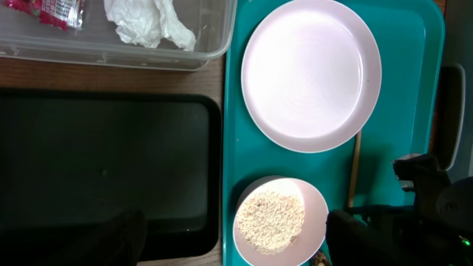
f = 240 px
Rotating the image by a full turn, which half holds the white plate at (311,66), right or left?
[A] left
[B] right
[B]
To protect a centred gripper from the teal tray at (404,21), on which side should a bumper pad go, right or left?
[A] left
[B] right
[B]
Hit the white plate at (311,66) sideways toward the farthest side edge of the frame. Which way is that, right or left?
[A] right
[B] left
[B]
